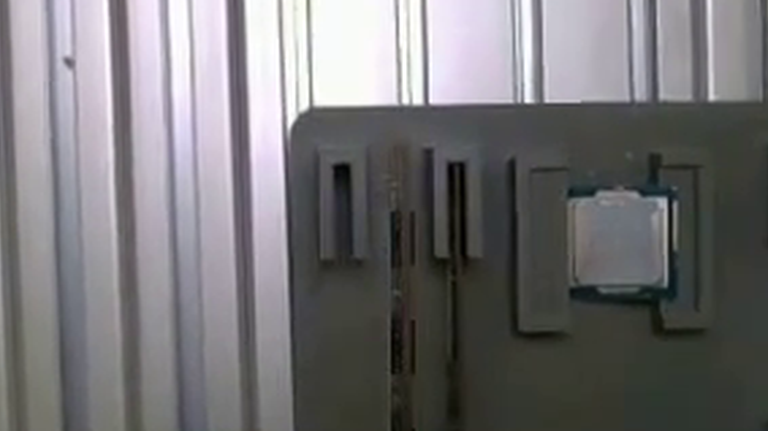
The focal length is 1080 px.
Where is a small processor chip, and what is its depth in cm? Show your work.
Pixel: (620, 242)
Edge pixels: (621, 188), (621, 296)
Size in the image = 296 - 188 = 108 px
Physical size ≈ 3.5 cm
Depth = focal length · physical size / size in the image = 1080 · 3.5 / 108 = 35.0 cm
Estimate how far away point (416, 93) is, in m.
0.360
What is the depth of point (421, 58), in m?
0.360
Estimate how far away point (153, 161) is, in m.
0.360
